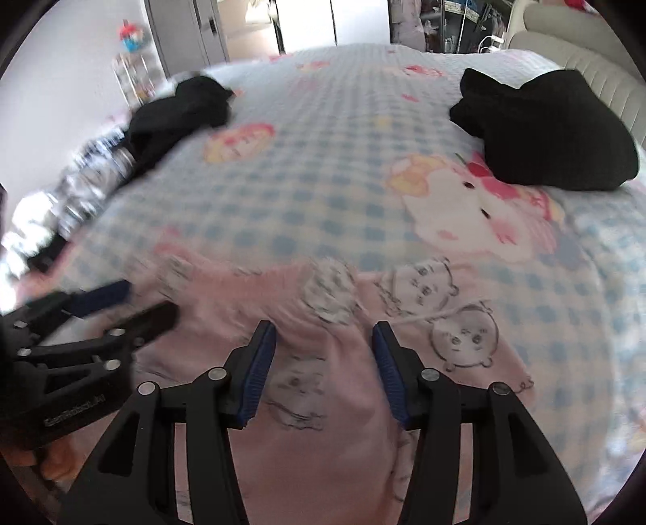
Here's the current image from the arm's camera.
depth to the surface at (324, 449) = 3.7 in
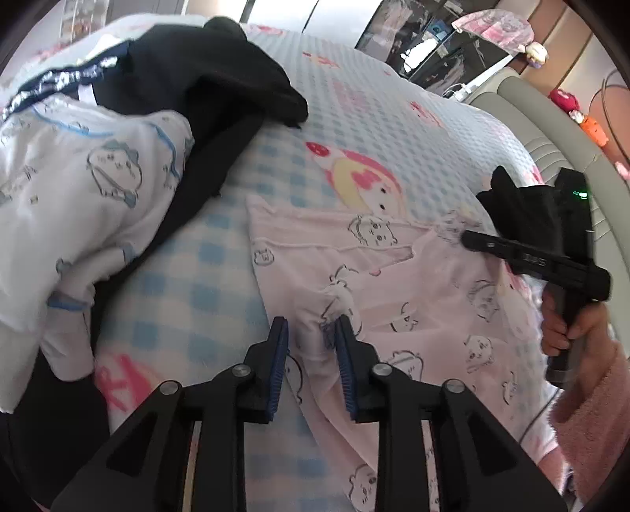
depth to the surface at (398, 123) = 17.2 in
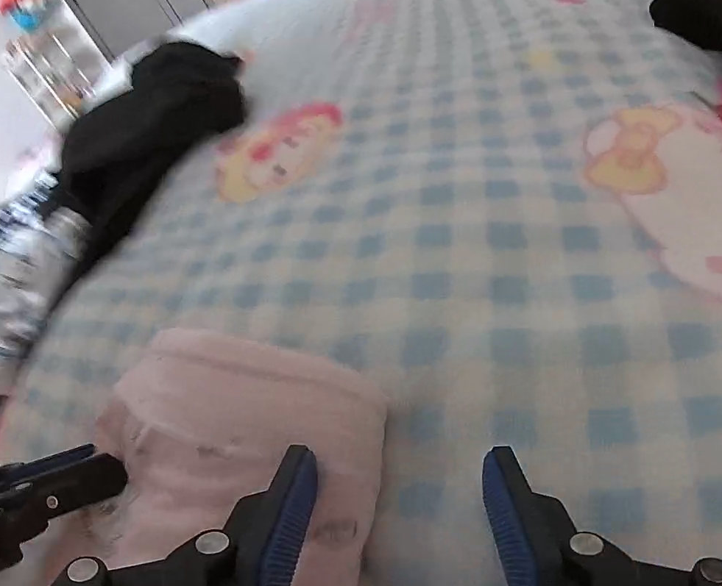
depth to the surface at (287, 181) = 11.6 in
